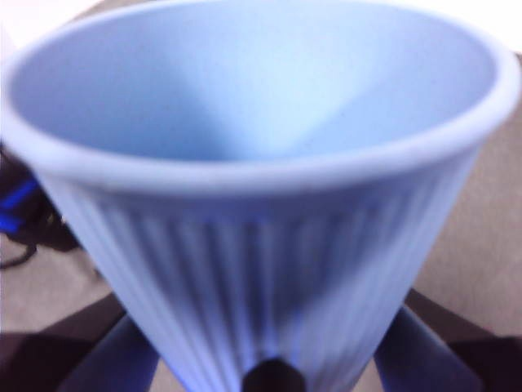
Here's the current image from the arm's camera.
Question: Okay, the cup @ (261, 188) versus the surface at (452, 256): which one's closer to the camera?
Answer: cup @ (261, 188)

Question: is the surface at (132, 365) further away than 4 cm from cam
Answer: Yep

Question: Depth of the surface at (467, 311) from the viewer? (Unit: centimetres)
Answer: 38.1

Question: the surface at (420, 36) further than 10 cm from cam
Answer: Nope

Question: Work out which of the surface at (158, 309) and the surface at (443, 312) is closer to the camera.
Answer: surface at (158, 309)

